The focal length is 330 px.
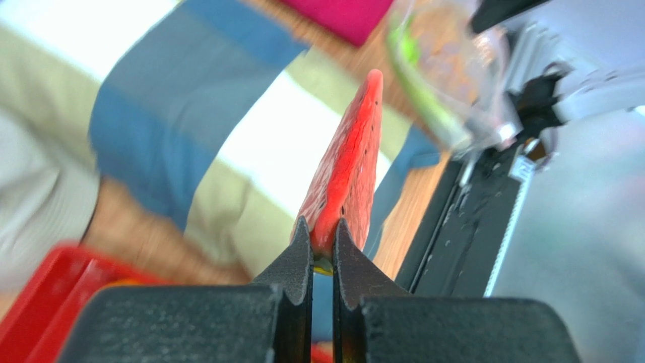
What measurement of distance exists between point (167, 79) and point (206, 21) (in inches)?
3.87

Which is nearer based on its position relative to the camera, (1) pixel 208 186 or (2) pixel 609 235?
(1) pixel 208 186

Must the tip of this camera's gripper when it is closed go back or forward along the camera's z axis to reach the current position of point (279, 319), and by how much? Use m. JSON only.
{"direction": "back", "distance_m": 0.111}

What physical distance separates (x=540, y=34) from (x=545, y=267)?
0.534 meters

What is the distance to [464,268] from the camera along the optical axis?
1.889 ft

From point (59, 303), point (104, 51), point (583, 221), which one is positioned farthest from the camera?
point (583, 221)

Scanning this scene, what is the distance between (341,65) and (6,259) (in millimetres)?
589

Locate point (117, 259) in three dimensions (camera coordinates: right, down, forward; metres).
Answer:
(-0.313, 0.112, 0.483)

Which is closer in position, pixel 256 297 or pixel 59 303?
pixel 256 297

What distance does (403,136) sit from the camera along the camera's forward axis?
1.589ft

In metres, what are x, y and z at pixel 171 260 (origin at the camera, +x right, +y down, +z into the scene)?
(-0.238, 0.116, 0.496)

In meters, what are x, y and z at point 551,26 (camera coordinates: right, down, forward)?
(0.526, -0.370, 0.757)

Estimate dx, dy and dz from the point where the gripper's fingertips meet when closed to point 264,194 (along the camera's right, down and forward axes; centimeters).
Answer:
(-7.6, -0.6, 25.3)

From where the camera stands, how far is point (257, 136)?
1.326ft

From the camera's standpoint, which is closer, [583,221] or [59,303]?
[59,303]

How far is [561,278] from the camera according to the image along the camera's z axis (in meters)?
0.608

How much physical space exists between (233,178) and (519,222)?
1.759ft

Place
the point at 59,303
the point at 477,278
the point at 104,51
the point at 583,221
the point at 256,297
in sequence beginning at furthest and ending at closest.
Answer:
the point at 583,221 → the point at 477,278 → the point at 59,303 → the point at 104,51 → the point at 256,297

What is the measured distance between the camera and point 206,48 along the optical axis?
1.352ft

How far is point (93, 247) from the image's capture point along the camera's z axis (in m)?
0.482

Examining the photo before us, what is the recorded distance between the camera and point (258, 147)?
1.324ft

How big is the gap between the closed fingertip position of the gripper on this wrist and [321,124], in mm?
293

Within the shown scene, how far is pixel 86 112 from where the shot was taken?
1.309 ft

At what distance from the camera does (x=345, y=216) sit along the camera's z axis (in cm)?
14.2

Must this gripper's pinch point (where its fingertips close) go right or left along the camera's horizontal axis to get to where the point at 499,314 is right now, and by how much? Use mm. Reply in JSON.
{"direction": "right", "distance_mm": 18}

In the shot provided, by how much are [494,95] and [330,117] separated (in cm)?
19.3

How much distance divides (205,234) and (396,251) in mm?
315
